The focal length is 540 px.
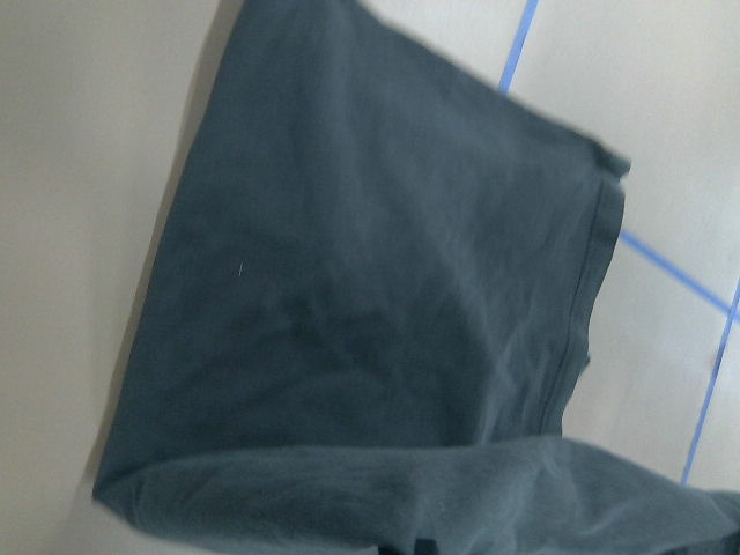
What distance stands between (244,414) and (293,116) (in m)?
0.186

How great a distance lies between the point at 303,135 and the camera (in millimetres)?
336

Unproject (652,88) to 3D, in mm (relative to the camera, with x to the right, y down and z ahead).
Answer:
(263, -179, 500)

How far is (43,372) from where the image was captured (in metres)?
0.280

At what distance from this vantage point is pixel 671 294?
1.765 ft

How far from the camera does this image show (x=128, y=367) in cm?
29.7

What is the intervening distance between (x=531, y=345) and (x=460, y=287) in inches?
3.41

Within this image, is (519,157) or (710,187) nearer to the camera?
(519,157)

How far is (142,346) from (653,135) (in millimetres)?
477

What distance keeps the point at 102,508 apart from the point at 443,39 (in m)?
0.371

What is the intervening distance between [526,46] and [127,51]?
0.964 ft

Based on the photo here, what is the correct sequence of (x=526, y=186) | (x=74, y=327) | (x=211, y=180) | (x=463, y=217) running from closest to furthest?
1. (x=74, y=327)
2. (x=211, y=180)
3. (x=463, y=217)
4. (x=526, y=186)

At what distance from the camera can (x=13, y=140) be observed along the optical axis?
26.7cm

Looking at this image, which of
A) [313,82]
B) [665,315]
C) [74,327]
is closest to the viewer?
[74,327]

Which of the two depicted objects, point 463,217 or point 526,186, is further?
point 526,186

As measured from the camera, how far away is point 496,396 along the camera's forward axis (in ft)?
1.394

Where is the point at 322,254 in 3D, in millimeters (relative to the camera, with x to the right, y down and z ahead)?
(-32, -17, 349)

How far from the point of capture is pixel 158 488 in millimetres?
278

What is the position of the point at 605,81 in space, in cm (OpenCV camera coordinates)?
(20.5, -17.4, 47.0)

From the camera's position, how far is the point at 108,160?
28.8 centimetres

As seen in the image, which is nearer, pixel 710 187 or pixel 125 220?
pixel 125 220

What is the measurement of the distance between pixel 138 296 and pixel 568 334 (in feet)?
1.099

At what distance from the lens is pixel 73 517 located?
29.0 centimetres
